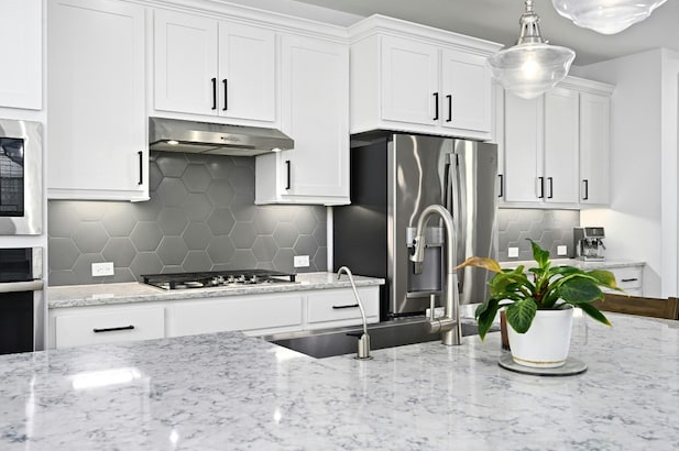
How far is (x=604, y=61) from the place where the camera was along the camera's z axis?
18.7ft

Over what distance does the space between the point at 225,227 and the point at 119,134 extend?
960 mm

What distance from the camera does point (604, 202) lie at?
5.56 meters

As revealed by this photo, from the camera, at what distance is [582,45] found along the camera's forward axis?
205 inches

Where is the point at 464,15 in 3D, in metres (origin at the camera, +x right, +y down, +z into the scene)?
(0.91, -1.52, 4.44)

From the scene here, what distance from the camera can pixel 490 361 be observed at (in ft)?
5.10

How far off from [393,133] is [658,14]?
223 centimetres

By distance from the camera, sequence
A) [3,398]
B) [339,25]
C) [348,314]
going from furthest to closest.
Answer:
[339,25] → [348,314] → [3,398]

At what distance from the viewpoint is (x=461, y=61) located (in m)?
4.22

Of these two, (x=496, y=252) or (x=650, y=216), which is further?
(x=650, y=216)

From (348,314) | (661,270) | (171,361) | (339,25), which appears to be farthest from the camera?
(661,270)

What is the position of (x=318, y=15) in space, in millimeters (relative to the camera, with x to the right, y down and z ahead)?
(-145, -1457, 4273)

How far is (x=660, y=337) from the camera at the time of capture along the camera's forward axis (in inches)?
74.2

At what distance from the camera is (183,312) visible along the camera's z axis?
306cm

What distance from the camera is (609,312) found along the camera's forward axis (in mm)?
2428

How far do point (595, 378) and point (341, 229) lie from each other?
9.51 feet

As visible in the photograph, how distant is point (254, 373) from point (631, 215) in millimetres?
4925

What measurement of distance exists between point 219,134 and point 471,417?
2.54 meters

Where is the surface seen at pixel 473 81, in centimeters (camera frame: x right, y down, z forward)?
(94, -100, 429)

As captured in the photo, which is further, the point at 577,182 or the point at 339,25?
the point at 577,182

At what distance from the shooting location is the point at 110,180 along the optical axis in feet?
10.4

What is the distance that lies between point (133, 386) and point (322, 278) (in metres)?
2.60
